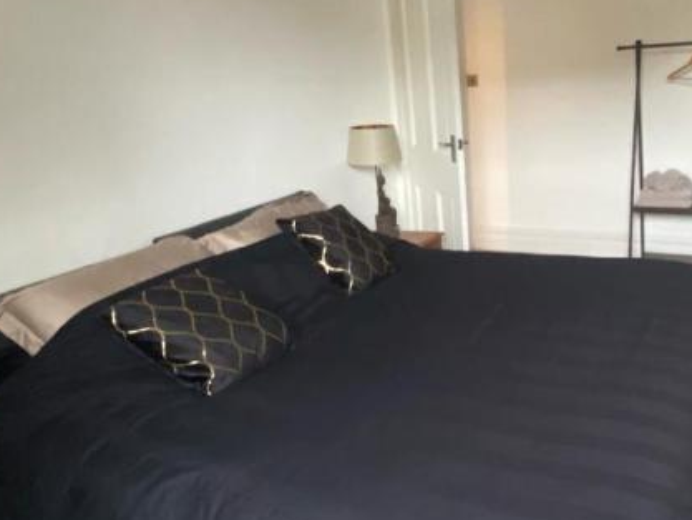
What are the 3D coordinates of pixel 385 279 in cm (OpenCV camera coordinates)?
(19, 8, 280)

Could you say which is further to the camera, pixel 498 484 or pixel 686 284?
pixel 686 284

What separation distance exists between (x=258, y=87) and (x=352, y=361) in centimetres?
163

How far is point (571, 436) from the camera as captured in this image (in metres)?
1.52

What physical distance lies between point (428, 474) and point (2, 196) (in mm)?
1663

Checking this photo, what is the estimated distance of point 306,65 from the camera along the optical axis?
3.47 m

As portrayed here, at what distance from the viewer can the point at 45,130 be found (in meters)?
2.47

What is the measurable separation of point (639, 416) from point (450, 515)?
1.91 feet

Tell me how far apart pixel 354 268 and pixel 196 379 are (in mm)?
880

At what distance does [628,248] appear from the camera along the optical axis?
4401 mm

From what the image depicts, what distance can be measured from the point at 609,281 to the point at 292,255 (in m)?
1.23

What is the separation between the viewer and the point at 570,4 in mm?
4243

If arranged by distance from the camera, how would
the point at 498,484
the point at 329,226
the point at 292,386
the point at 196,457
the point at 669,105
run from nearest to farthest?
the point at 498,484
the point at 196,457
the point at 292,386
the point at 329,226
the point at 669,105

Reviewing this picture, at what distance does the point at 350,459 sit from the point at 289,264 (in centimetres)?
117

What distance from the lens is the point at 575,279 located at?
8.31ft

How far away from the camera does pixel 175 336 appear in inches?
81.1

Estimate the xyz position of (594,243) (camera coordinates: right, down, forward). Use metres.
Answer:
(1.80, -0.12, 4.58)

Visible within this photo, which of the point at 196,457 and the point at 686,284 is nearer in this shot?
the point at 196,457

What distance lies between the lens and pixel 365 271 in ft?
9.00

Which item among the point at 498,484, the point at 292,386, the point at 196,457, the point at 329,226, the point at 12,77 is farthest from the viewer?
the point at 329,226

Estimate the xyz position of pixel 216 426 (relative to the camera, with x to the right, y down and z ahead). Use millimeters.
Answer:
(-294, 410, 1783)

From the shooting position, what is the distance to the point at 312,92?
11.6 ft

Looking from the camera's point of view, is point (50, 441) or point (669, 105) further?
point (669, 105)
